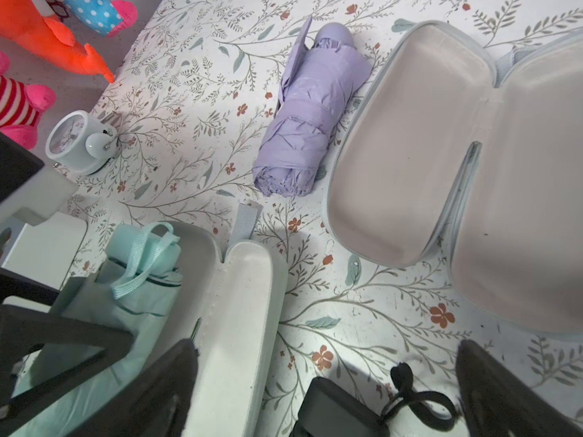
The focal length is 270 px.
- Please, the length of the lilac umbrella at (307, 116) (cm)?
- ~17.1 cm
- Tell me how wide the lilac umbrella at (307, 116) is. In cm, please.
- ~6.5 cm
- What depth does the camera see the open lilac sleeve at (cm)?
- ~18.6 cm
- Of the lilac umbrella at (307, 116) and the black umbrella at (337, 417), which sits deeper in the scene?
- the lilac umbrella
